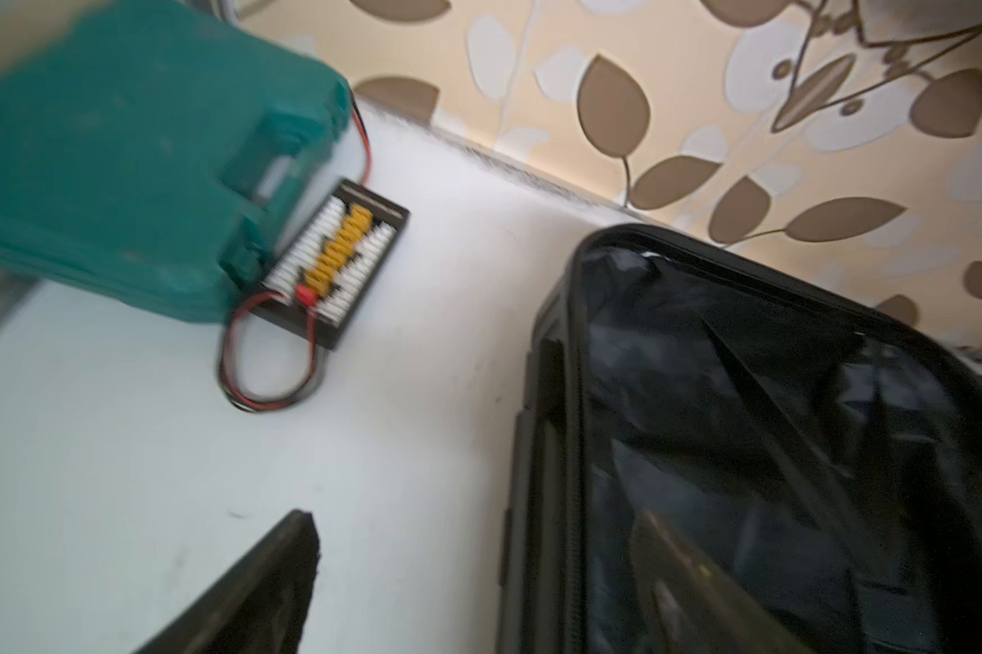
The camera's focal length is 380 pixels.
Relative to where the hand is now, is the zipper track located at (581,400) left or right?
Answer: right
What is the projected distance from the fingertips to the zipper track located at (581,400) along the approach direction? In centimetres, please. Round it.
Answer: 9
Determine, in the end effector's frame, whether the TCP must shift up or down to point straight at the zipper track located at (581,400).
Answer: down
